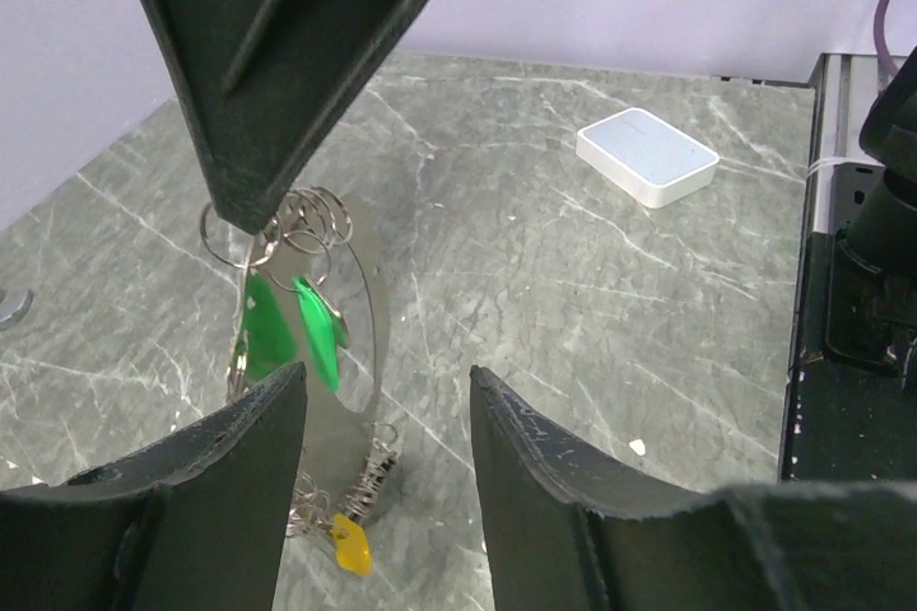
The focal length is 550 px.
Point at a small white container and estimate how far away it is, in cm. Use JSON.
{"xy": [634, 147], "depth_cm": 46.9}
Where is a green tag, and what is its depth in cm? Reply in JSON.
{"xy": [274, 349], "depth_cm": 16.8}
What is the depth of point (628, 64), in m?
0.63
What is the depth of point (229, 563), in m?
0.08
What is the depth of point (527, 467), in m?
0.08
